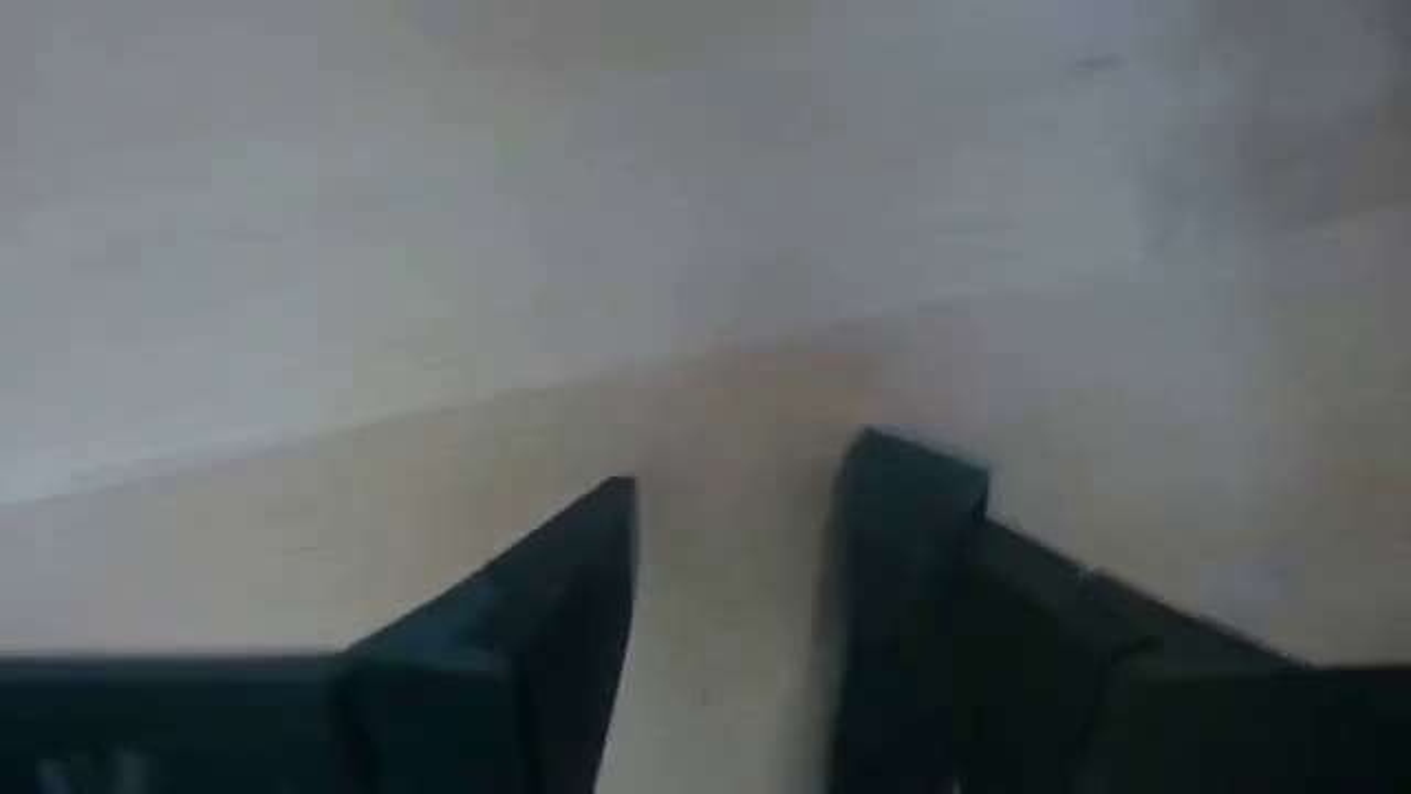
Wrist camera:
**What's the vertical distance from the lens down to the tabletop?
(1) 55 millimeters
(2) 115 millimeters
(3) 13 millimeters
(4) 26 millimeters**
2

